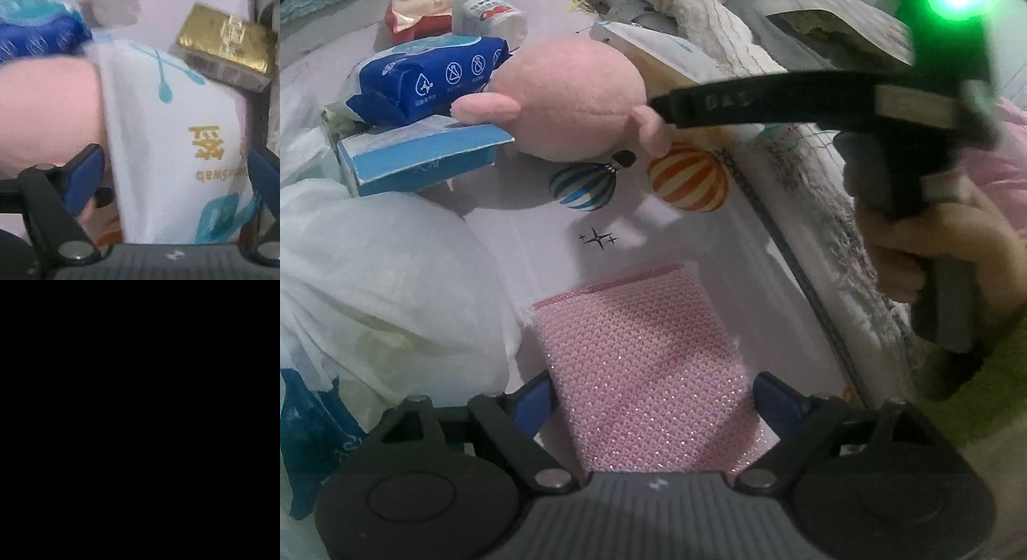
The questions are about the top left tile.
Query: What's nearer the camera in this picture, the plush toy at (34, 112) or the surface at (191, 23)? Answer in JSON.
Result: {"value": "plush toy at (34, 112)"}
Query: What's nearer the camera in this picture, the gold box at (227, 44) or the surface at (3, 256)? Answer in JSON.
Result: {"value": "surface at (3, 256)"}
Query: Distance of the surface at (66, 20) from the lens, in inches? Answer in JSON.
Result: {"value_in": 10.8}
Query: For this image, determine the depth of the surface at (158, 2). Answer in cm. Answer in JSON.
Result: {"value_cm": 34.4}
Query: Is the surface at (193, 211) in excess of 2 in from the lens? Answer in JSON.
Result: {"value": true}
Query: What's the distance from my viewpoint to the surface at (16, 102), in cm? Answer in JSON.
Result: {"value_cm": 17.4}
